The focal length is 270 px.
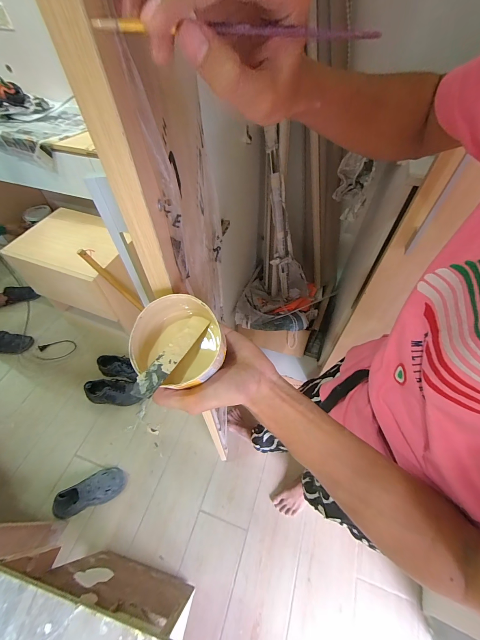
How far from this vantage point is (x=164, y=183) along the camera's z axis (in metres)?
0.219

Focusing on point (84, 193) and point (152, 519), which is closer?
point (152, 519)

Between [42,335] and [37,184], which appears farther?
[42,335]

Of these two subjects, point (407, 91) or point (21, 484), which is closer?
point (407, 91)

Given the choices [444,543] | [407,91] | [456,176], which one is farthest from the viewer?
[456,176]

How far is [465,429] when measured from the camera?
0.829ft

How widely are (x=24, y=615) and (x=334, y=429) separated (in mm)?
633

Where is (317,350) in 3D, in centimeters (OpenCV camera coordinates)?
(37.8, 15.0, 131.5)

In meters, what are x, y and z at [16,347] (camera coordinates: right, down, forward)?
(-1.208, 0.151, 1.455)

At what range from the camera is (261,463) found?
1186mm

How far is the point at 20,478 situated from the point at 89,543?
0.427 meters

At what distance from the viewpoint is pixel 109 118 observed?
153mm

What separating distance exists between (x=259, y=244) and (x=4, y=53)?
1.729m

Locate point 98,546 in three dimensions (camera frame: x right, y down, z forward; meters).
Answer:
(-0.529, 0.849, 1.005)

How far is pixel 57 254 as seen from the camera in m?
1.151

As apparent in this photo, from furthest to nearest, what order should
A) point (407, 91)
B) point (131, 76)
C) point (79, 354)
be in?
point (79, 354) → point (407, 91) → point (131, 76)

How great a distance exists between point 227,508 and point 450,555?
102.9 centimetres

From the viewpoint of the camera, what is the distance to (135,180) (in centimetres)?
18.3

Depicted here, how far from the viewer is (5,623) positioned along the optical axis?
452mm

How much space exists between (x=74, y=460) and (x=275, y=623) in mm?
965

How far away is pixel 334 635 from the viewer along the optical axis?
101.2cm

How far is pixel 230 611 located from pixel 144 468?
555mm

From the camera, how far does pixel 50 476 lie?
1.141 m
